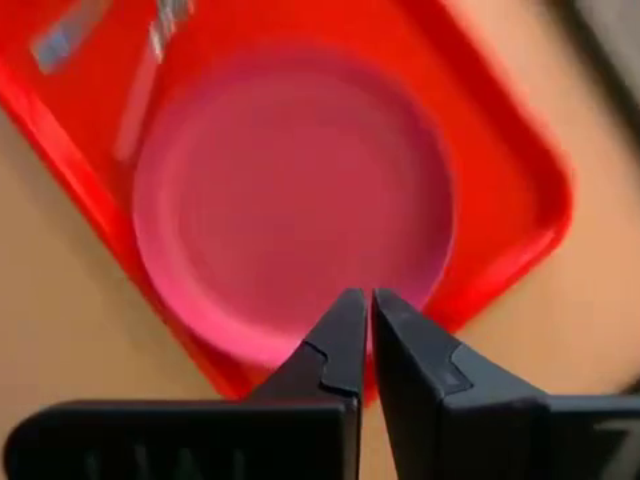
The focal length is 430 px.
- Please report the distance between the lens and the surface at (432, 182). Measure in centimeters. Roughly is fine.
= 36
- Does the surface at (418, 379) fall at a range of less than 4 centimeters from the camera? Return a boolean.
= false
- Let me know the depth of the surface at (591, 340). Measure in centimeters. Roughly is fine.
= 40
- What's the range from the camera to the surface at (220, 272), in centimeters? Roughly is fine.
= 36
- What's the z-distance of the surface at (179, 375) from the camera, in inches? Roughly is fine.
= 14
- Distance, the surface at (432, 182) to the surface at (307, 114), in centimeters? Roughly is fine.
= 12
